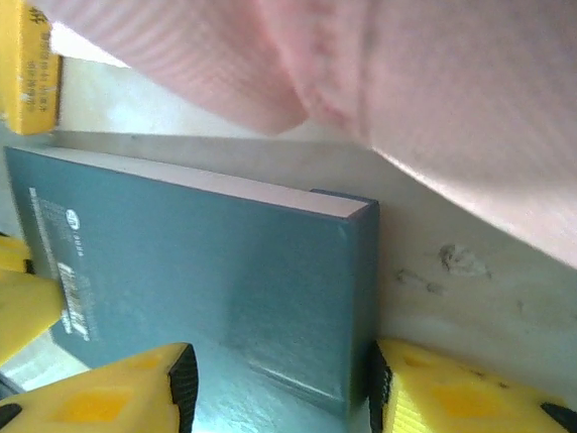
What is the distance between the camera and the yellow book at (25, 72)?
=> 121 mm
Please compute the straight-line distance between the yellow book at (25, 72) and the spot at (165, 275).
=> 81 mm
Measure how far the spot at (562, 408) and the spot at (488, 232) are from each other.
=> 29 mm
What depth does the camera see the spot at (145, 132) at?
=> 116 mm
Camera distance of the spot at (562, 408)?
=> 63 mm
